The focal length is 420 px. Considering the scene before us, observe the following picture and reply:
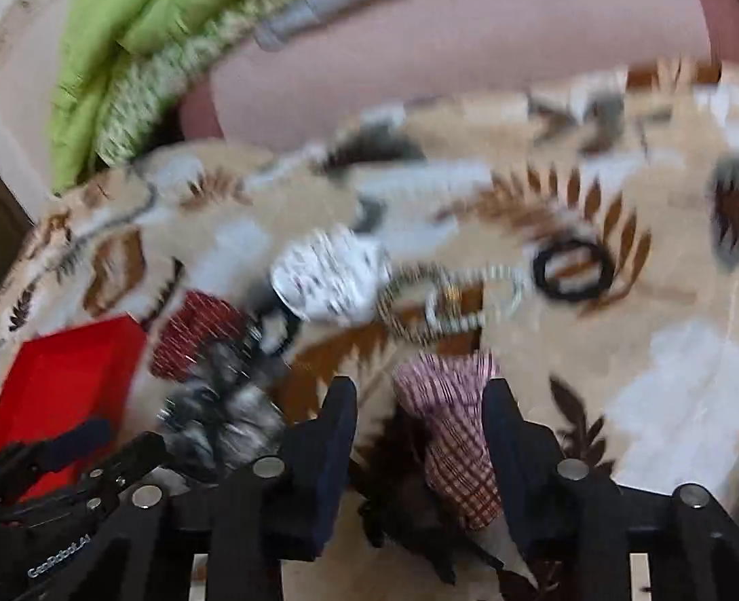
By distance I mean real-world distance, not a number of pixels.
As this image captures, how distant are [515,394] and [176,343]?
9.65 inches

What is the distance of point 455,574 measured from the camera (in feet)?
0.564

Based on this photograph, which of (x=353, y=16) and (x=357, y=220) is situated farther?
(x=353, y=16)

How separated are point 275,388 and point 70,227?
59.4 centimetres

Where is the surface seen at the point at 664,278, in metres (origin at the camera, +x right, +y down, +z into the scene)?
(0.191, -0.012, 0.222)

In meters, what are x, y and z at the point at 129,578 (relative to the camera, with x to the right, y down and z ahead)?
(-0.042, 0.047, 0.050)

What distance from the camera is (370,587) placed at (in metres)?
0.179

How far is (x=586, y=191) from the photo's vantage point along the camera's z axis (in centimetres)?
29.3

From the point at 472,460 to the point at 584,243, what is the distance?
182 millimetres

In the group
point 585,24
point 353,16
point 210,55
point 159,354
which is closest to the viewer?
point 159,354

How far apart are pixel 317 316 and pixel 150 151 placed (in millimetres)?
496

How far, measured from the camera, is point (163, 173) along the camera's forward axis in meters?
0.510

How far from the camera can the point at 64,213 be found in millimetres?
626

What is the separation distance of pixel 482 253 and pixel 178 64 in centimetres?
47.7

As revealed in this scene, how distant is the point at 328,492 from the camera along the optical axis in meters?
0.085

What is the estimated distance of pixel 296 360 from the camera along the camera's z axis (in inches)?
11.29

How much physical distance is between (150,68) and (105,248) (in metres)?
0.286

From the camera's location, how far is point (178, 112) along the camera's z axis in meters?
0.523

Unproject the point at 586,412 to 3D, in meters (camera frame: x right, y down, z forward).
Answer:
(0.115, 0.062, 0.197)

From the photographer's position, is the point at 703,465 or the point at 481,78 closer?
the point at 703,465

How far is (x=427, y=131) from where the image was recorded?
39.0 centimetres

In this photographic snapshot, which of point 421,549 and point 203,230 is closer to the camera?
point 421,549

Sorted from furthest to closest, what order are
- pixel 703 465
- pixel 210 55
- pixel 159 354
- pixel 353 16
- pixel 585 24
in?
pixel 210 55, pixel 353 16, pixel 585 24, pixel 159 354, pixel 703 465
